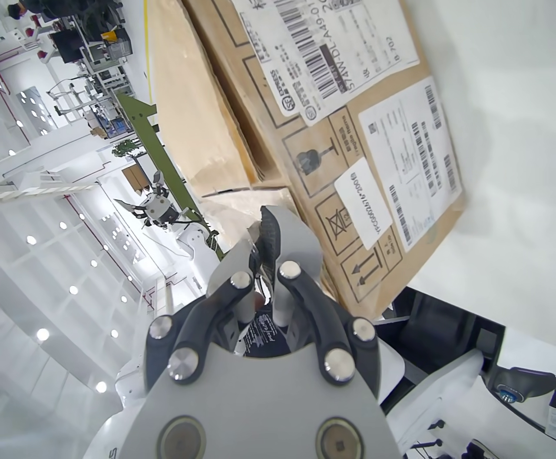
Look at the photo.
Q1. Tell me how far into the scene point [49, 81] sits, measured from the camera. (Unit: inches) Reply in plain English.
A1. From where the picture was taken, point [49, 81] is about 152.4 inches away.

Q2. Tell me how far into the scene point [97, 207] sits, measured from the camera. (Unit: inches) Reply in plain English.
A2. From where the picture was taken, point [97, 207] is about 224.1 inches away.

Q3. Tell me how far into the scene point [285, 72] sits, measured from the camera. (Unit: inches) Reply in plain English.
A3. From where the picture was taken, point [285, 72] is about 4.0 inches away.

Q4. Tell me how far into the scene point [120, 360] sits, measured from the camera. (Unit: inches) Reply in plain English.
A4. From where the picture was taken, point [120, 360] is about 167.3 inches away.

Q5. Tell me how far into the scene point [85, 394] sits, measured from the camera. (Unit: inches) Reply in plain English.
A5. From where the picture was taken, point [85, 394] is about 136.1 inches away.

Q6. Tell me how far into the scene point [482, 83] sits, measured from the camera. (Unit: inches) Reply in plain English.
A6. From where the picture was taken, point [482, 83] is about 5.0 inches away.

